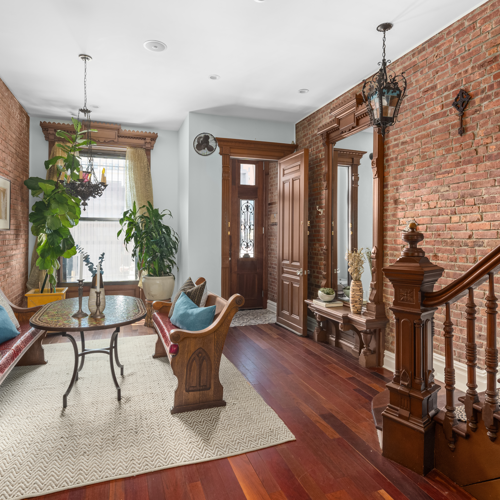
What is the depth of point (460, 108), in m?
2.88
